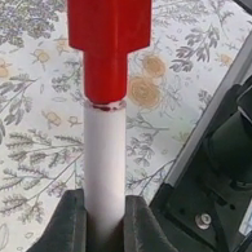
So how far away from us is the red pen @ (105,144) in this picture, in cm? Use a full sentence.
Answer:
Relative to the camera, the red pen @ (105,144) sits at a depth of 11.5 centimeters.
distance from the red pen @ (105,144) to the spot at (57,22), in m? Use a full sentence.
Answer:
The spot at (57,22) lies at a distance from the red pen @ (105,144) of about 0.457 meters.
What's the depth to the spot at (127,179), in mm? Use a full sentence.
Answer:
The camera sees the spot at (127,179) at a depth of 494 millimeters.
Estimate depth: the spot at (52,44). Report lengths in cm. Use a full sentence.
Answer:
The spot at (52,44) is at a depth of 53.7 centimeters.
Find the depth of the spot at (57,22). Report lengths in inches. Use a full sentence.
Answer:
The depth of the spot at (57,22) is 21.8 inches.
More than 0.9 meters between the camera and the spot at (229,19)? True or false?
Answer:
false
